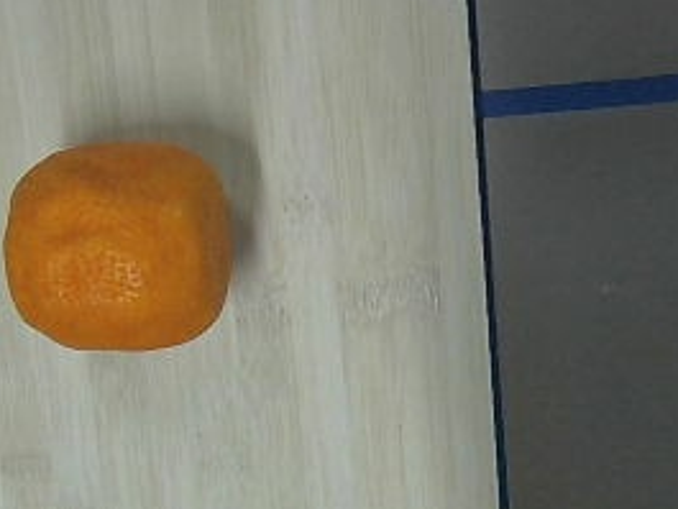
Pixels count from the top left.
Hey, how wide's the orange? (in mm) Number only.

73

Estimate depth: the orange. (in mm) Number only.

376

